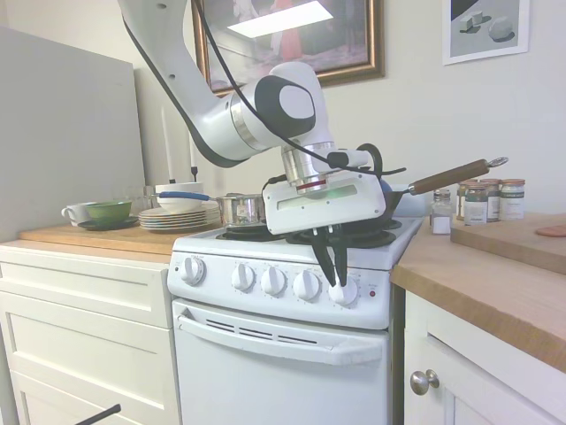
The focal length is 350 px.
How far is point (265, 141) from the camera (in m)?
0.47
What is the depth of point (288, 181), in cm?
55.1
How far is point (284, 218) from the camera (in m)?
0.58
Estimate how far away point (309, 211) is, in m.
0.56
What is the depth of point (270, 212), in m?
0.59
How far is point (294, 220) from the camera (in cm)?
57.2
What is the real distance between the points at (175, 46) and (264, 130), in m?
0.17
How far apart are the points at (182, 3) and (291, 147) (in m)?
0.23
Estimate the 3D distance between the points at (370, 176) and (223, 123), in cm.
22.1
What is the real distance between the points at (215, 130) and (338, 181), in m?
0.19
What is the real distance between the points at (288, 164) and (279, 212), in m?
0.09
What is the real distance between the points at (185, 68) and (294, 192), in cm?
24.0
